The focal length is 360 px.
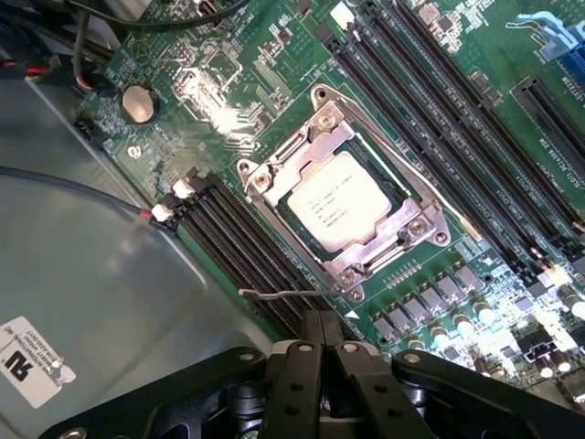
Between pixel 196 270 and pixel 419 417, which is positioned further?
pixel 196 270

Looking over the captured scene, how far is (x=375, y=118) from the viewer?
0.176 metres

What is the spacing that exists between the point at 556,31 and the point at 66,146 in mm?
242

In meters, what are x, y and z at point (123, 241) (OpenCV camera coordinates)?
(-0.090, 0.010, 0.191)

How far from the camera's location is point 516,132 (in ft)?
0.535

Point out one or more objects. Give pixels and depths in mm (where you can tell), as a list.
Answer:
- cpu [341,204]: 185 mm
- thin wire lever [283,294]
- green motherboard [440,119]: 168 mm

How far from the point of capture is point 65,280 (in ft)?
0.499

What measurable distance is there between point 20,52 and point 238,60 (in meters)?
0.142

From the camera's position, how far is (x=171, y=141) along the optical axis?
8.18 inches

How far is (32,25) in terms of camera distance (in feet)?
0.684

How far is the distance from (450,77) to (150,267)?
0.176 metres

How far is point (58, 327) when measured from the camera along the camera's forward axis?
138 millimetres

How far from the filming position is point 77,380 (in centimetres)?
13.1

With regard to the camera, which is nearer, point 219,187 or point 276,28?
point 276,28

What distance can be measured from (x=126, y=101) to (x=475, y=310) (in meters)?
0.223

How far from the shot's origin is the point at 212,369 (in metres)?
0.096

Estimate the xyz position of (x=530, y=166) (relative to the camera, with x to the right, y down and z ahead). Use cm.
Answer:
(11.0, -2.6, 16.4)
